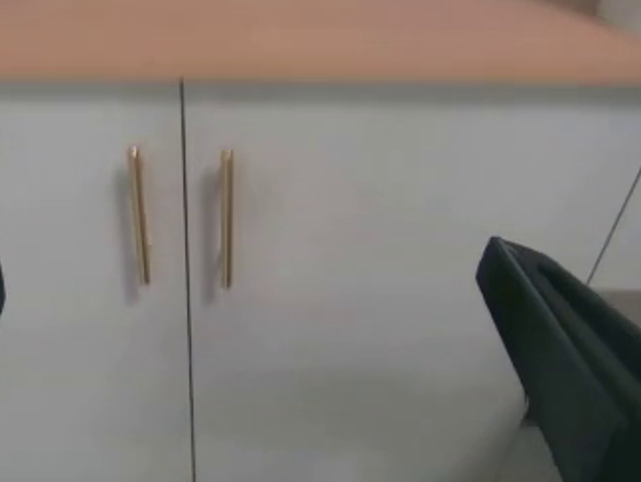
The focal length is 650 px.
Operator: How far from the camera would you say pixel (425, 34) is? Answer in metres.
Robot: 0.594 m
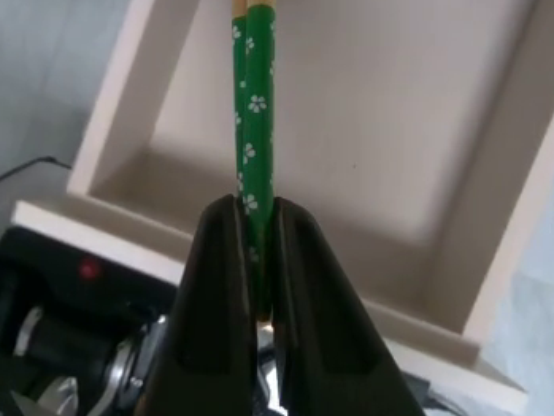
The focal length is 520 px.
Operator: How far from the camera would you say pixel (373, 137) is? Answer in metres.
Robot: 0.568 m
